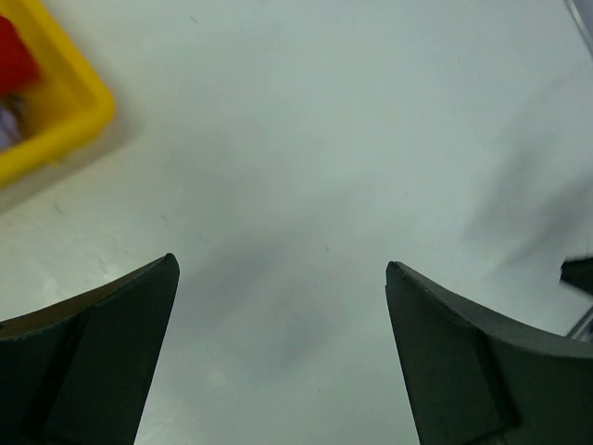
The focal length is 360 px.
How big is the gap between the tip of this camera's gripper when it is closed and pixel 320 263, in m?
0.236

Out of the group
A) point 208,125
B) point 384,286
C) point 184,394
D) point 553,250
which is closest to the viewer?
point 184,394

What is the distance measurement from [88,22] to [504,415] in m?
0.419

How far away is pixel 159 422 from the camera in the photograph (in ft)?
1.013

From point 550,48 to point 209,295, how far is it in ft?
2.126

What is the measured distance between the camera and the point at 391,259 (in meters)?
0.410

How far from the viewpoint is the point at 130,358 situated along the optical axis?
10.8cm

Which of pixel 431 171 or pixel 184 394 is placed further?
pixel 431 171

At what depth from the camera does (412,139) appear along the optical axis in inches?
17.69

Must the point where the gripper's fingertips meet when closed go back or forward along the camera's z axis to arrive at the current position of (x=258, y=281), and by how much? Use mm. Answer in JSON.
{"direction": "forward", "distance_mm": 207}

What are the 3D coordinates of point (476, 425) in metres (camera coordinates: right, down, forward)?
(0.038, 0.042, 0.075)

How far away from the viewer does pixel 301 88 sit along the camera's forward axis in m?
0.404

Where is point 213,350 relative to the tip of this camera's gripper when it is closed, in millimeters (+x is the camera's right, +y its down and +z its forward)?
(-69, 98, 183)

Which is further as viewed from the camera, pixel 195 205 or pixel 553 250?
pixel 553 250

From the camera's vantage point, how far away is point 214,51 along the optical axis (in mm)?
374

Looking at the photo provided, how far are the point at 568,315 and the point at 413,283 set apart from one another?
532 mm

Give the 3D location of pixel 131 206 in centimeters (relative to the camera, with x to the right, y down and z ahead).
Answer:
(-14.7, -1.7, 32.4)

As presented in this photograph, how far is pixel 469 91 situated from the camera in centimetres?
49.8

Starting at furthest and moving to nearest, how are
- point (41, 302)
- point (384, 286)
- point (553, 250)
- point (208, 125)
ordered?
point (553, 250) → point (384, 286) → point (208, 125) → point (41, 302)

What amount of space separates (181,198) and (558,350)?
32.1 cm

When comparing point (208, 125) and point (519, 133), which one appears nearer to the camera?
point (208, 125)

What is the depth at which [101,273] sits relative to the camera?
30.9 cm

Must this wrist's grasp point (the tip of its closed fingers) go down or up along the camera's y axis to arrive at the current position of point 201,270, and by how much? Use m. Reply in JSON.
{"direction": "down", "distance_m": 0.025}

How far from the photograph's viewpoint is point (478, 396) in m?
0.074

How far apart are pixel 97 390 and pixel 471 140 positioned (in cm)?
51.2

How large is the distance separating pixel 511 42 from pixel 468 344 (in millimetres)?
629

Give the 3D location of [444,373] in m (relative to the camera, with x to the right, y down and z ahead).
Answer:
(0.038, 0.038, 0.092)
